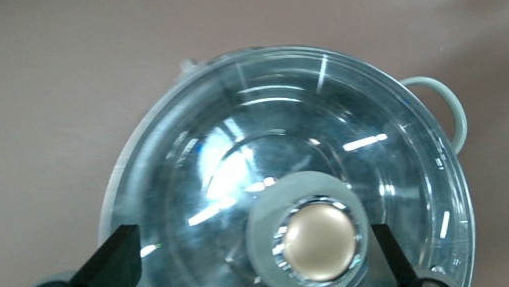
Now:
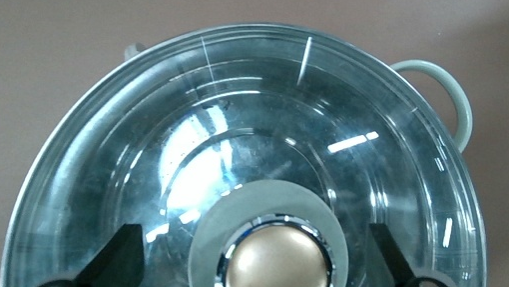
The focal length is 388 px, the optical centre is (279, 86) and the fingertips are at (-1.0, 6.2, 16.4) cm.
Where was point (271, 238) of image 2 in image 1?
[314, 213]
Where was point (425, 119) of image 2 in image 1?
[428, 125]
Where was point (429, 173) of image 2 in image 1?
[430, 171]
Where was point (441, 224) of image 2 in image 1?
[439, 217]
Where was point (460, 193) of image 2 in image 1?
[456, 188]
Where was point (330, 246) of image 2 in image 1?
[359, 218]
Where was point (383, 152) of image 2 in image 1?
[392, 151]
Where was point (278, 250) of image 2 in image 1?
[321, 221]
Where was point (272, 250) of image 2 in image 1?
[316, 221]
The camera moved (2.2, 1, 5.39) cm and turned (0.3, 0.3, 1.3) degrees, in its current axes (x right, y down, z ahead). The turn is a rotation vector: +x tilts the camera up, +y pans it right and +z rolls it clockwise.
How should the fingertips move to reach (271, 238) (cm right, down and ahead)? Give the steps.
Match in image 1: (314, 213)
Lens distortion: small
With the camera's turn undone = (314, 213) rotated by (-0.3, -0.3, -1.3) degrees = (315, 214)
Disparity in x = 315 − 271 = 44 px
Pixels from centre = 315 − 279 = 36 px
Depth = (focal length × move right − pixels from centre × move ahead) ÷ disparity = (388 × 2.2 − 36 × 5.39) ÷ 44 = (853.6 − 194.04) ÷ 44 = 659.56 ÷ 44 = 15.0 cm
Right of the camera = (x − centre x) × depth ÷ focal length = (271 − 279) × 15.0 ÷ 388 = -0.3 cm
Down from the camera = (y − centre y) × depth ÷ focal length = (238 − 86) × 15.0 ÷ 388 = 5.9 cm
Offset = (right, down, depth) − fingertips = (-0.3, 5.9, 15.0) − (-1.0, 6.2, 16.4) = (0.7, -0.3, -1.4) cm
Would closing now pinch that exact spot? yes
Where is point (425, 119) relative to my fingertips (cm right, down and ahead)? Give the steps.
Match in image 1: (428, 125)
Lens distortion: small
With the camera's turn undone = (428, 125) rotated by (-0.3, -0.3, -1.3) degrees = (427, 124)
Disparity in y = 124 − 119 = 5 px, too small to triangulate
Depth by eye ≈ 19.3 cm
Right of the camera = (x − centre x) × depth ÷ focal length = (425 − 279) × 19.3 ÷ 388 = 7.3 cm
Down from the camera = (y − centre y) × depth ÷ focal length = (119 − 86) × 19.3 ÷ 388 = 1.6 cm
Offset = (right, down, depth) − fingertips = (7.3, 1.6, 19.3) − (-1.0, 6.2, 16.4) = (8.3, -4.6, 2.9) cm
Would closing now pinch that exact spot? no
